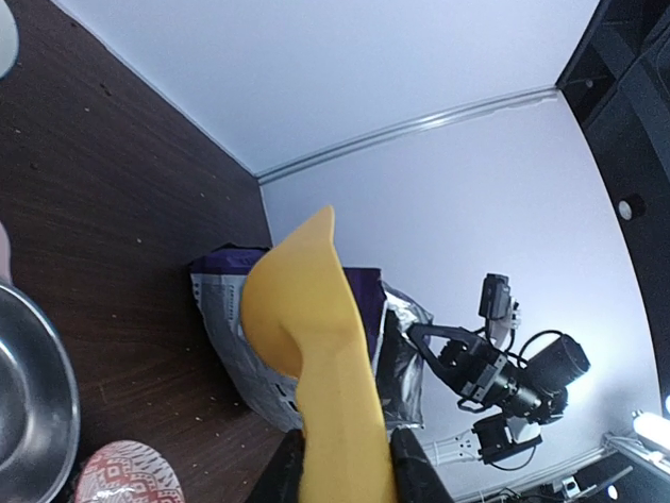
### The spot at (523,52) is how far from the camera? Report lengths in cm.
around 72 cm

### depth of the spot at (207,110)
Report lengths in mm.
around 657 mm

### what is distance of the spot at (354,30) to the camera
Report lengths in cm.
around 57 cm

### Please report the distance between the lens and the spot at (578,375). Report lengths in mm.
around 326 mm

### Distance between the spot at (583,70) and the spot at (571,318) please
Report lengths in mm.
around 2267 mm

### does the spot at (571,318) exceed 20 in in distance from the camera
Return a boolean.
true

